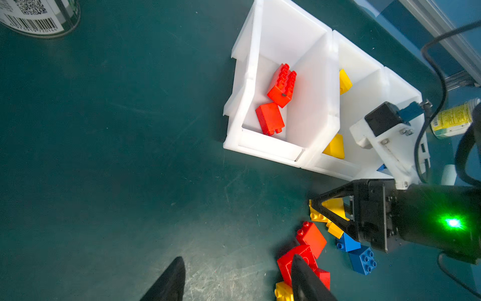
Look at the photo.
If the gripper moved sideways into the small blue plastic brick at pixel x=361, y=256, which side of the gripper, left or right, would lead into the contact, as the camera sees it?
Answer:
right
If you index the photo as a matrix with rows counted from the top, does the small red lego at pixel x=268, y=112 sit in an earlier row than the small blue plastic brick at pixel x=361, y=256?
Answer:
yes
Would pushing the small red lego at pixel x=268, y=112 toward the small blue plastic brick at pixel x=361, y=256 send it rightward in this image?
Answer:
yes
To nudge the yellow brick at pixel x=334, y=149 with the gripper, which way should the gripper head, left or right, from the camera's view?
Answer:
right
